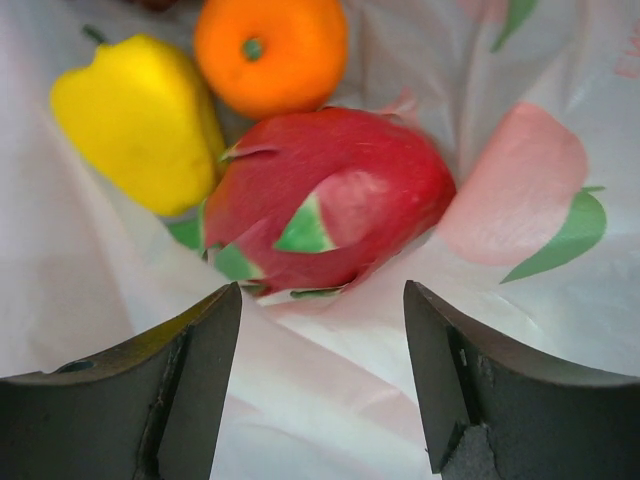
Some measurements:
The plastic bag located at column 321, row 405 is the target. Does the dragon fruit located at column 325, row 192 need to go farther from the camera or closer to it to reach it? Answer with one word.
farther
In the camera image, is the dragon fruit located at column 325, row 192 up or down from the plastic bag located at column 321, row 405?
up
